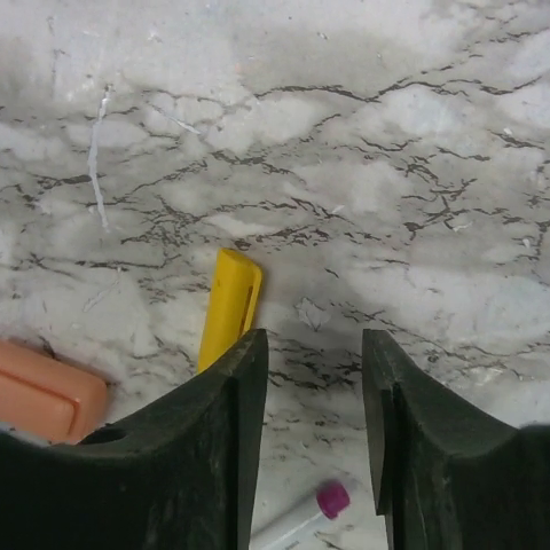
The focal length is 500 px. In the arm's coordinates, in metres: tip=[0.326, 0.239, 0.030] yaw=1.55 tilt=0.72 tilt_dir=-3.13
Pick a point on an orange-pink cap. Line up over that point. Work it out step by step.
Orange-pink cap: at (22, 390)
Going straight down, the gripper lands at: (319, 326)
Error right in the image ≈ -0.091 m
Error up in the image ≈ -0.016 m
Image right, in the arm's axes = (cos(yaw), sin(yaw)) = (cos(1.55), sin(1.55)) = (0.021, 1.000)
Image up, in the arm's axes = (-sin(yaw), cos(yaw)) = (-1.000, 0.021)
Move = error right · image right + error up · image up = -0.091 · (0.021, 1.000) + (-0.016) · (-1.000, 0.021) = (0.014, -0.091) m
New position = tip + move = (0.326, 0.239) + (0.014, -0.091) = (0.340, 0.148) m
Distance to move = √(0.014² + (-0.091)²) = 0.092 m
Already lined up (within 0.02 m)? 0.092 ≥ 0.02, so no
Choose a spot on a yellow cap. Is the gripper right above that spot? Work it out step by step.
Yellow cap: at (228, 307)
Going straight down, the gripper lands at: (319, 326)
Error right in the image ≈ -0.027 m
Error up in the image ≈ 0.008 m
Image right, in the arm's axes = (cos(yaw), sin(yaw)) = (cos(1.55), sin(1.55)) = (0.021, 1.000)
Image up, in the arm's axes = (-sin(yaw), cos(yaw)) = (-1.000, 0.021)
Move = error right · image right + error up · image up = -0.027 · (0.021, 1.000) + 0.008 · (-1.000, 0.021) = (-0.009, -0.027) m
New position = tip + move = (0.326, 0.239) + (-0.009, -0.027) = (0.317, 0.212) m
Distance to move = √((-0.009)² + (-0.027)²) = 0.028 m
Lined up (within 0.02 m)? 0.028 ≥ 0.02, so no
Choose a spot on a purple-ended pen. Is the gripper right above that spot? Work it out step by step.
Purple-ended pen: at (331, 500)
Going straight down, the gripper lands at: (319, 326)
Error right in the image ≈ 0.003 m
Error up in the image ≈ -0.060 m
Image right, in the arm's axes = (cos(yaw), sin(yaw)) = (cos(1.55), sin(1.55)) = (0.021, 1.000)
Image up, in the arm's axes = (-sin(yaw), cos(yaw)) = (-1.000, 0.021)
Move = error right · image right + error up · image up = 0.003 · (0.021, 1.000) + (-0.060) · (-1.000, 0.021) = (0.060, 0.002) m
New position = tip + move = (0.326, 0.239) + (0.060, 0.002) = (0.386, 0.241) m
Distance to move = √(0.060² + 0.002²) = 0.060 m
Lined up (within 0.02 m)? 0.060 ≥ 0.02, so no
